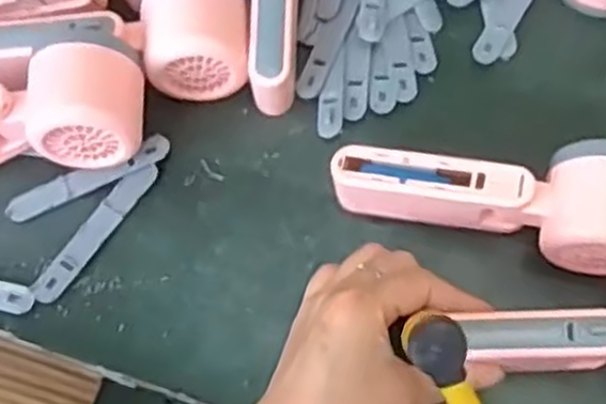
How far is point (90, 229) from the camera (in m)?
0.451
